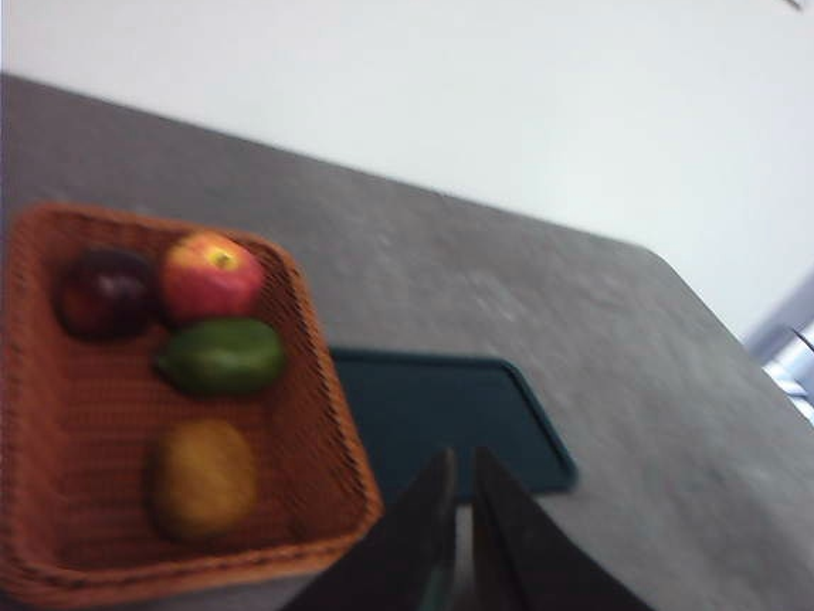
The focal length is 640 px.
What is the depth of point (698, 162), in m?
1.15
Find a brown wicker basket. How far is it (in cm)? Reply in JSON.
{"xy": [84, 396], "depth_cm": 40.9}
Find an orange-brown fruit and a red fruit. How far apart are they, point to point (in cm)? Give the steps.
Orange-brown fruit: at (206, 475), depth: about 35.8 cm
Red fruit: at (212, 271), depth: about 45.4 cm
Difference across the image: about 12.4 cm
Depth difference = 45.4 - 35.8 = 9.6 cm
Straight-line distance = sqrt(difference across the image^2 + depth difference^2) = sqrt(12.4^2 + 9.6^2) = 15.7 cm
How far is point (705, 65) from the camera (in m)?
0.99
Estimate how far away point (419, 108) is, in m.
0.85
